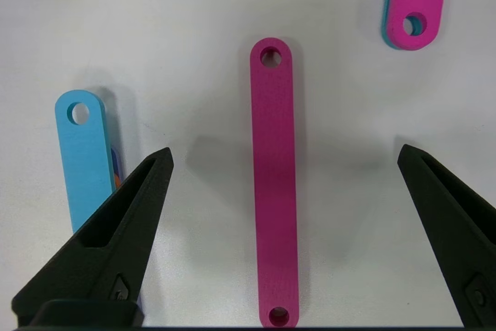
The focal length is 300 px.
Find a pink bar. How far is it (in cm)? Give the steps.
Position in the image: (273, 184)
Edge pixels: (254, 183), (295, 182)
Size in the image = √((295 − 254)² + (183 − 182)²) = 41 px
Real size ≈ 1.8 cm
Distance from the camera = focal length × real size / size in the image = 300 × 1.8 / 41 = 13.2 cm
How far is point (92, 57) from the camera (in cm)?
13.4
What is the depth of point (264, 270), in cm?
12.9
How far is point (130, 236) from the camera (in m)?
0.09
